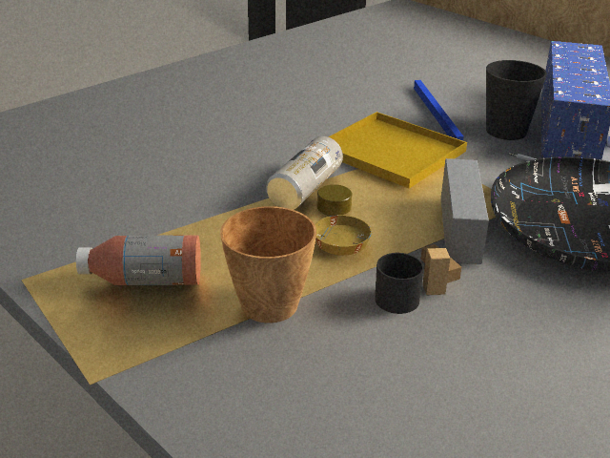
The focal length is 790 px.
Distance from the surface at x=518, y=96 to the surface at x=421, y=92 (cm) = 21.6
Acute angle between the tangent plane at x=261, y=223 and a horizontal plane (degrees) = 81
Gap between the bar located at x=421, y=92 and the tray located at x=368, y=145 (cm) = 0.6
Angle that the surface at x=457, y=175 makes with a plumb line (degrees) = 90
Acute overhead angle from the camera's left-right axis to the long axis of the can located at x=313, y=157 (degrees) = 63
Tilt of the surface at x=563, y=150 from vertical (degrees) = 0
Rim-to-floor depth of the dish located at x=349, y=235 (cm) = 1.2
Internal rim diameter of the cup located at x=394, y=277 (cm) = 4.7
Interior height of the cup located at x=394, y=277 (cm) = 4.4
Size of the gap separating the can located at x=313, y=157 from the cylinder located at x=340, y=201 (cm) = 0.7
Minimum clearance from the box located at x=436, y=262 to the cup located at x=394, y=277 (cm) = 0.9
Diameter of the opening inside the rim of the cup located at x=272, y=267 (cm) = 9.4
